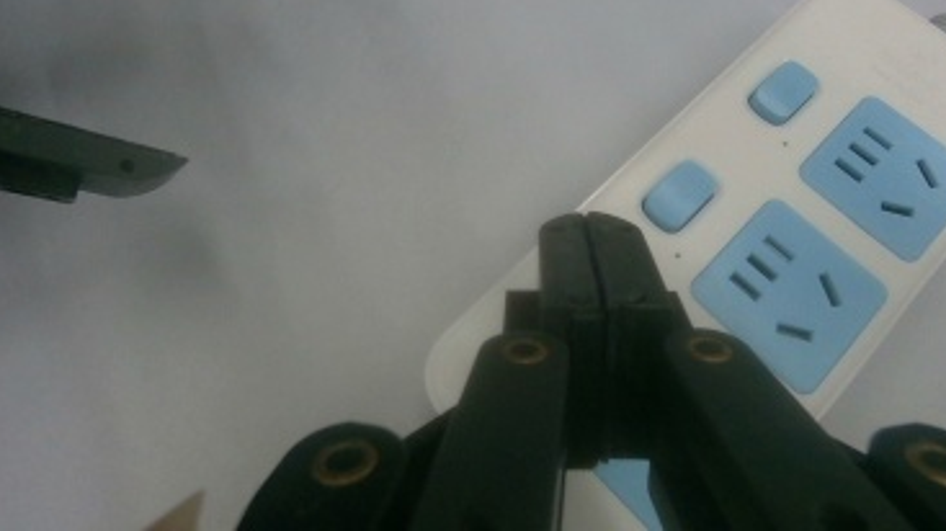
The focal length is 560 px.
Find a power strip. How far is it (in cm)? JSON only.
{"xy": [810, 186], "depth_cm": 13.7}
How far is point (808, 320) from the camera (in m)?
0.126
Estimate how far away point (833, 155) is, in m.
0.141
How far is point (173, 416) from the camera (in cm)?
14.3
